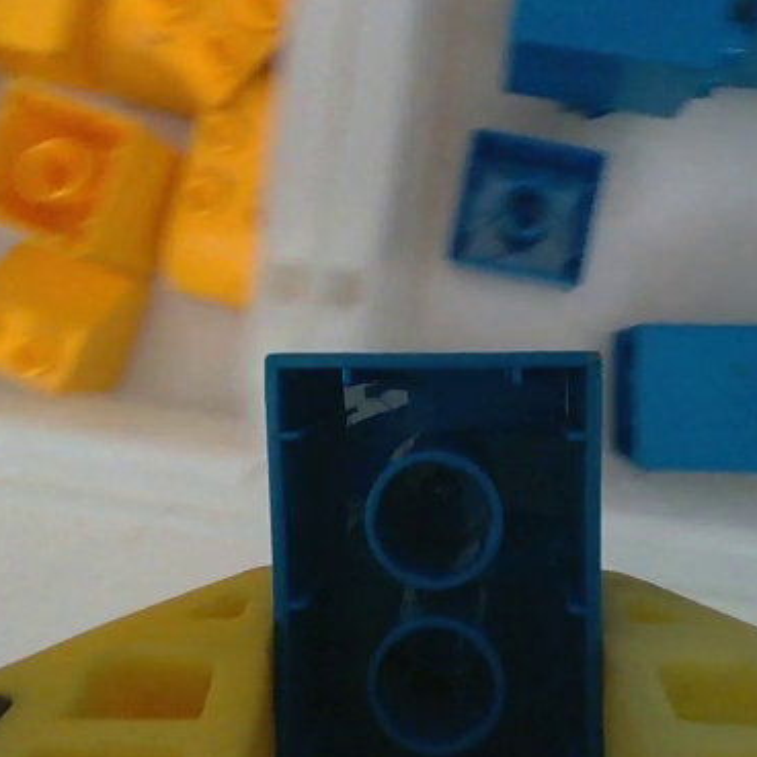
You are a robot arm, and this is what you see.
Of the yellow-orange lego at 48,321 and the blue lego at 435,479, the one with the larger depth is the yellow-orange lego.
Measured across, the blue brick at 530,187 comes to three centimetres.
